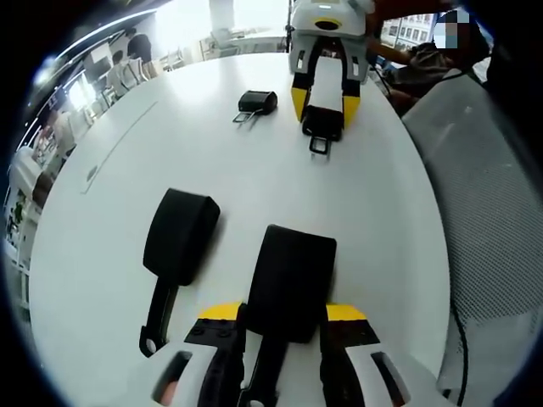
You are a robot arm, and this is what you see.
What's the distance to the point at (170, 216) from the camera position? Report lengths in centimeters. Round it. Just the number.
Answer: 12
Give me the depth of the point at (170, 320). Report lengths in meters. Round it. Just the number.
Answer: 0.11
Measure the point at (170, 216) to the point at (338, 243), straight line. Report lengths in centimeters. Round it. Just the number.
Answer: 14
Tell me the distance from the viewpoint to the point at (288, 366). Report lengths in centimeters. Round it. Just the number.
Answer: 10
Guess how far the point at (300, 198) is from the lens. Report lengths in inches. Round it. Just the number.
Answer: 6
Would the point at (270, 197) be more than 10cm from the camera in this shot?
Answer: Yes
